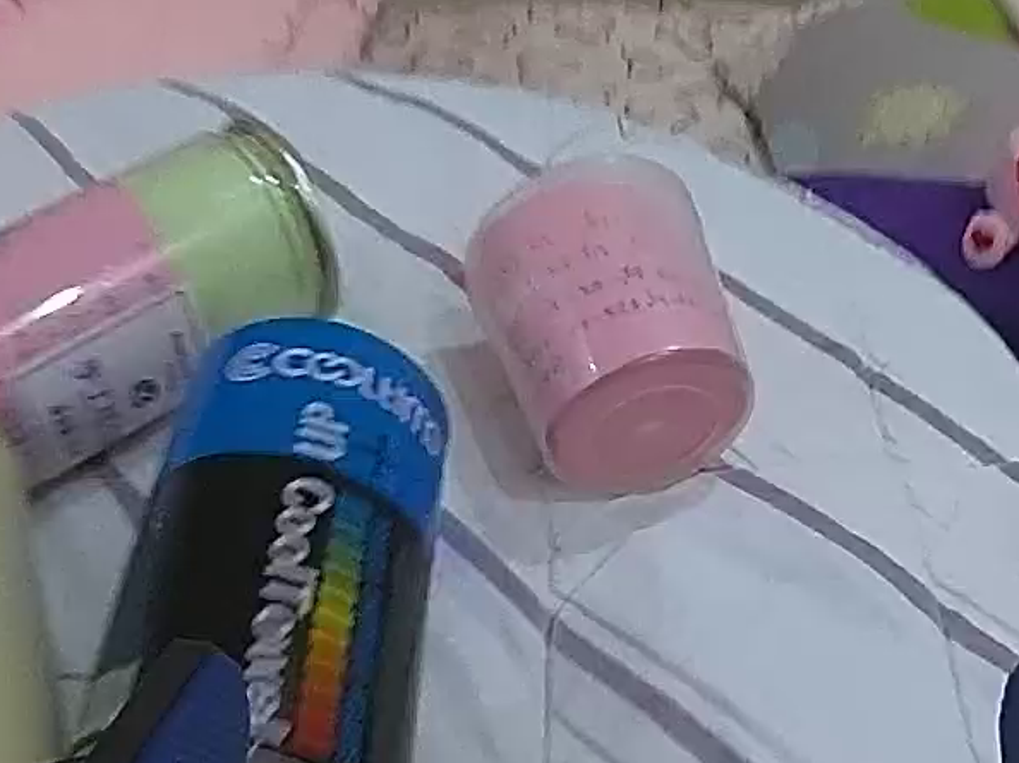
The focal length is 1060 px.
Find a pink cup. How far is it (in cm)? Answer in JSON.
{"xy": [594, 280], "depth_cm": 24.9}
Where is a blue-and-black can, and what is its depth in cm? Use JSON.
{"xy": [289, 535], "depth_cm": 18.2}
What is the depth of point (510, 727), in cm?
21.7
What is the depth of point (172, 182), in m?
0.257
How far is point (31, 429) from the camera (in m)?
0.227
